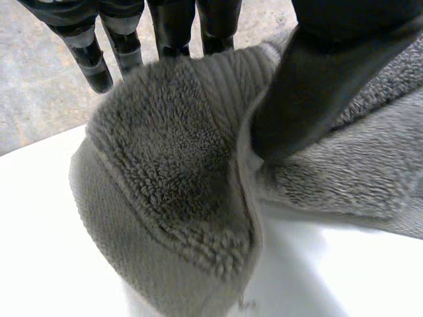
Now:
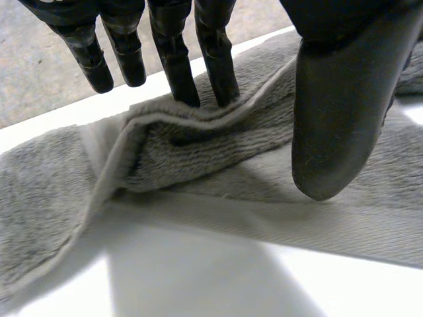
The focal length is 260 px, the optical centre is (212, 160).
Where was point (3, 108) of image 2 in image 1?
[87, 106]
